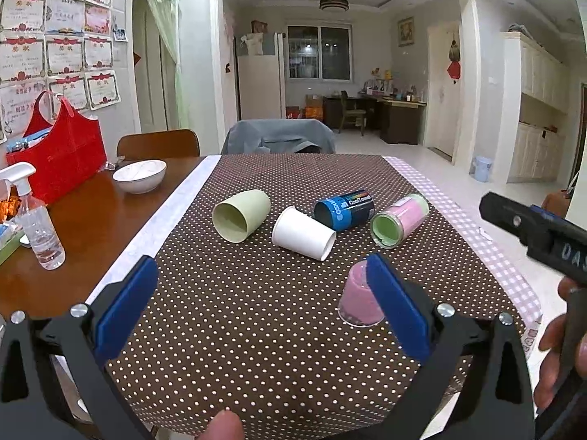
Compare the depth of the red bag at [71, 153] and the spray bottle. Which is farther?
the red bag
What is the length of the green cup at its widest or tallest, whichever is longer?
~4.5 inches
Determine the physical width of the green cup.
~2.8 inches
